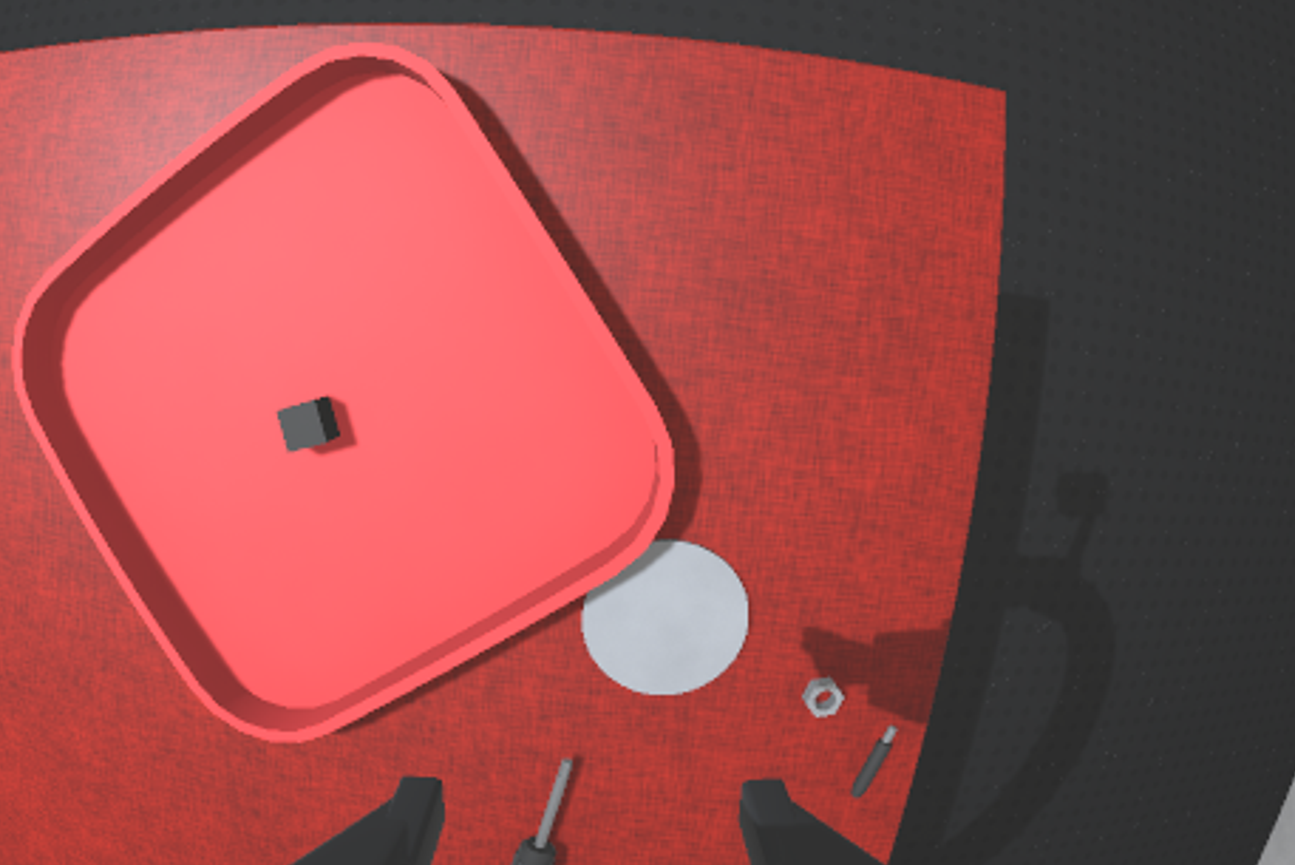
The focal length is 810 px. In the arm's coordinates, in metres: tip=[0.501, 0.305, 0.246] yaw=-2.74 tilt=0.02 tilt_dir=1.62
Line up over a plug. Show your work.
Plug: pixel (874, 764)
Spot straight below the gripper: (598, 510)
Error right in the picture ≈ 0.163 m
Error up in the picture ≈ -0.155 m
Picture right, in the arm's axes = (cos(yaw), sin(yaw)) = (cos(-2.74), sin(-2.74)) = (-0.920, -0.391)
Picture up, in the arm's axes = (-sin(yaw), cos(yaw)) = (0.391, -0.920)
Move = error right * picture right + error up * picture up = 0.163 * (-0.920, -0.391) + (-0.155) * (0.391, -0.920) = (-0.211, 0.079) m
New position = tip + move = (0.501, 0.305) + (-0.211, 0.079) = (0.290, 0.384) m
Distance to move = sqrt((-0.211)^2 + 0.079^2) = 0.225 m
Already lined up (within 0.02 m)? 0.225 >= 0.02, so no
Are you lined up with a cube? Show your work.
Cube: pixel (307, 423)
Spot straight below the gripper: (598, 510)
Error right in the picture ≈ -0.145 m
Error up in the picture ≈ 0.047 m
Picture right, in the arm's axes = (cos(yaw), sin(yaw)) = (cos(-2.74), sin(-2.74)) = (-0.920, -0.391)
Picture up, in the arm's axes = (-sin(yaw), cos(yaw)) = (0.391, -0.920)
Move = error right * picture right + error up * picture up = -0.145 * (-0.920, -0.391) + 0.047 * (0.391, -0.920) = (0.152, 0.013) m
New position = tip + move = (0.501, 0.305) + (0.152, 0.013) = (0.653, 0.318) m
Distance to move = sqrt(0.152^2 + 0.013^2) = 0.153 m
Lined up (within 0.02 m)? 0.153 >= 0.02, so no
